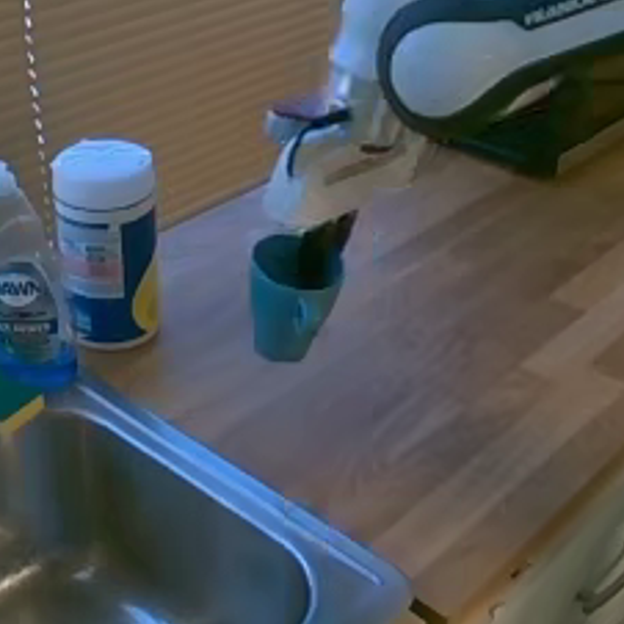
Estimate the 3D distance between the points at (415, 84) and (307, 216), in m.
0.18
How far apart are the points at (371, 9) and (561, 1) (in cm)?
18.4
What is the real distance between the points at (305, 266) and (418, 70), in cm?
29.0
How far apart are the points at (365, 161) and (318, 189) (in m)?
0.07
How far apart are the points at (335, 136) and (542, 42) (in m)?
0.21
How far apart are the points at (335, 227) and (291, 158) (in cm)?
12.1
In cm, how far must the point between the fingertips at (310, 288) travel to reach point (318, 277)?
2.6
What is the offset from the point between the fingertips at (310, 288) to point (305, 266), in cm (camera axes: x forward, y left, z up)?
-1.7, 0.7, 2.0
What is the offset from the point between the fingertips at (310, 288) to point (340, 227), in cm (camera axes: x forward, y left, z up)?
-4.3, -2.3, 5.5
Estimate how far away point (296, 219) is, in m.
0.90
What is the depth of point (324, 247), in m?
0.99
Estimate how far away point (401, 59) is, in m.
0.77
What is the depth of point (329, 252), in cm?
99.9
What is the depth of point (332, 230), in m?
0.98
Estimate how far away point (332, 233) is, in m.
0.98
